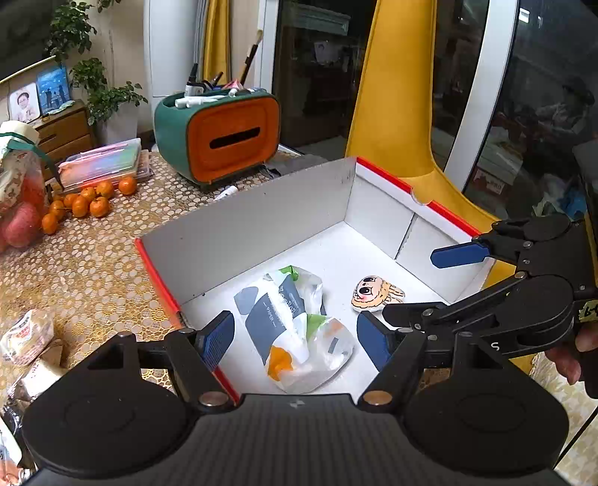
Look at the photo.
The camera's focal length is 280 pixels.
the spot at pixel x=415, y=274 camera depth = 345 mm.
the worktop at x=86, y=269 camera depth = 306 mm.
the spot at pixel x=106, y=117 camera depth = 1133 mm.
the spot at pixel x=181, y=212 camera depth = 410 mm.
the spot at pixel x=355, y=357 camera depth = 262 mm.
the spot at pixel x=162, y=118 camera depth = 392 mm.
